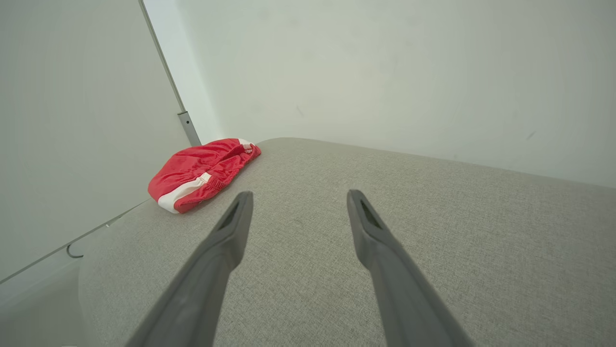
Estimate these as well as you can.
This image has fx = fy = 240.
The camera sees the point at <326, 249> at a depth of 24.4 cm.
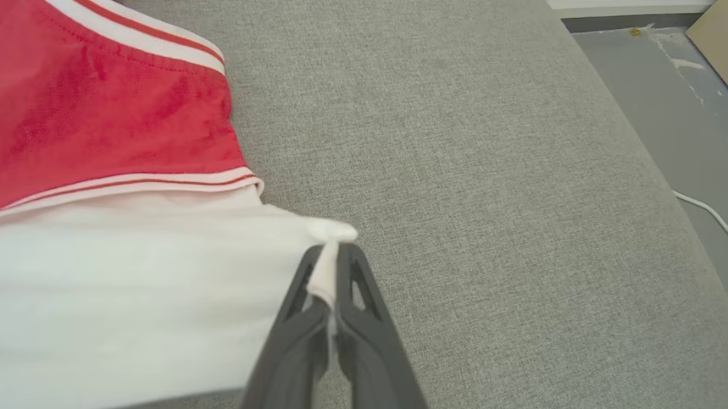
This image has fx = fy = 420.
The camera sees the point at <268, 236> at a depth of 15.7 cm.
